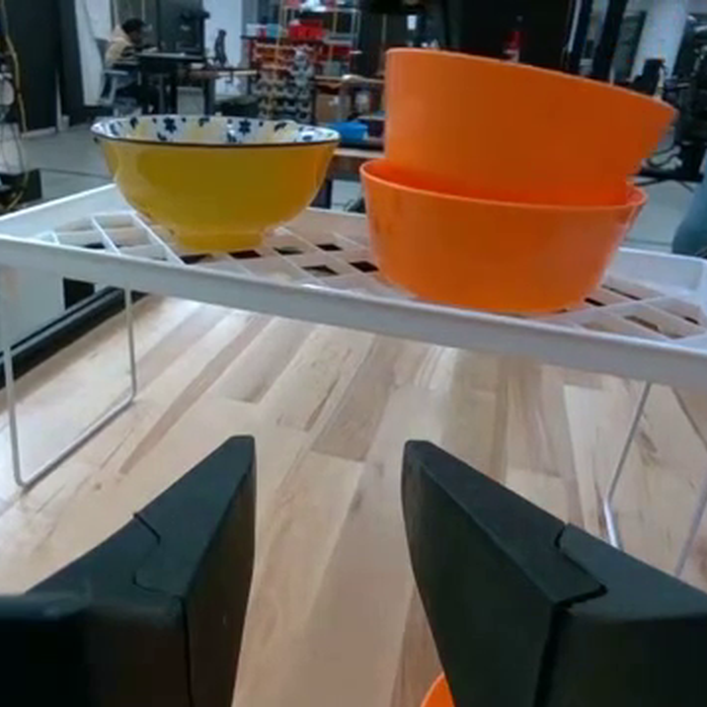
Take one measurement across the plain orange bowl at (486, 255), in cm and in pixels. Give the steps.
Physical span ≈ 9.7 cm
Edges: (370, 229), (614, 251)
Span in pixels = √((614 − 370)² + (251 − 229)²) = 245 px
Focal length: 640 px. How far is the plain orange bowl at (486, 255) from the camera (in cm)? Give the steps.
Distance from the camera = focal length × physical span / span in pixels = 640 × 9.7 / 245 = 25.3 cm
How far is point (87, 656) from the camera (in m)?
0.035
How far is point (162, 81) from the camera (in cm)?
360.5
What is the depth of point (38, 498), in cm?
37.0
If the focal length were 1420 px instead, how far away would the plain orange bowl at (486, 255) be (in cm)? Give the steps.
Distance from the camera = focal length × physical span / span in pixels = 1420 × 9.7 / 245 = 56.2 cm
